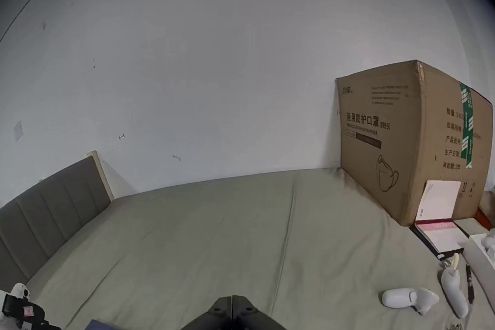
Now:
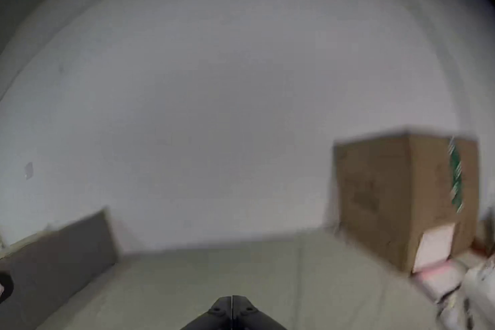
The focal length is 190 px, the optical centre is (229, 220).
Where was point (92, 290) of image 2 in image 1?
[81, 237]
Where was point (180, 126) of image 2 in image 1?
[167, 62]
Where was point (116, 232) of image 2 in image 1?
[106, 177]
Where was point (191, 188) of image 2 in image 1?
[180, 124]
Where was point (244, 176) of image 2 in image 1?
[236, 110]
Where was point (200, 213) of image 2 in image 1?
[190, 150]
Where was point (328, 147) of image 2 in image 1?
[329, 83]
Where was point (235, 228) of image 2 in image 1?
[226, 166]
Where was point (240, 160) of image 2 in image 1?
[232, 94]
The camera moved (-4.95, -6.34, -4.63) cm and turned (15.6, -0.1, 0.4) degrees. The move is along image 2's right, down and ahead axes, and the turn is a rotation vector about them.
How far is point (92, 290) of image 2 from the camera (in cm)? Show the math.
Same point in image 1: (81, 237)
Lens distortion: too large to triangulate
Depth ≈ 79.5 cm
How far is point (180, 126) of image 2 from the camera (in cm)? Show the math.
Same point in image 1: (167, 62)
Lens distortion: too large to triangulate
Depth ≈ 98.8 cm
